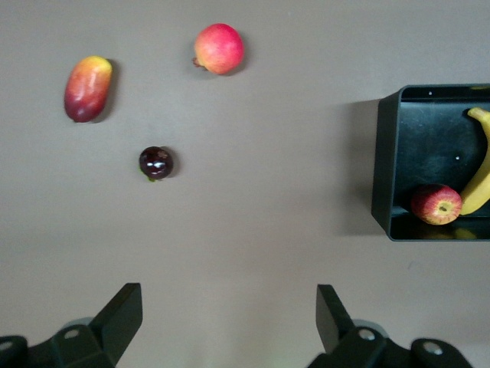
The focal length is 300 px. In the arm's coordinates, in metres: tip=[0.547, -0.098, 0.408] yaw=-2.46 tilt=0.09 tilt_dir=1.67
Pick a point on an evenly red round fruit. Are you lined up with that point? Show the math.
Evenly red round fruit: pixel (218, 45)
Going straight down, the gripper lands at: (252, 184)
Error right in the picture ~ -0.046 m
Error up in the picture ~ 0.231 m
Picture right, in the arm's axes = (cos(yaw), sin(yaw)) = (cos(-2.46), sin(-2.46)) = (-0.777, -0.630)
Picture up, in the arm's axes = (-sin(yaw), cos(yaw)) = (0.630, -0.777)
Move = error right * picture right + error up * picture up = -0.046 * (-0.777, -0.630) + 0.231 * (0.630, -0.777) = (0.181, -0.151) m
New position = tip + move = (0.547, -0.098) + (0.181, -0.151) = (0.728, -0.249) m
Distance to move = sqrt(0.181**2 + (-0.151)**2) = 0.236 m
Lined up (within 0.02 m)? 0.236 >= 0.02, so no
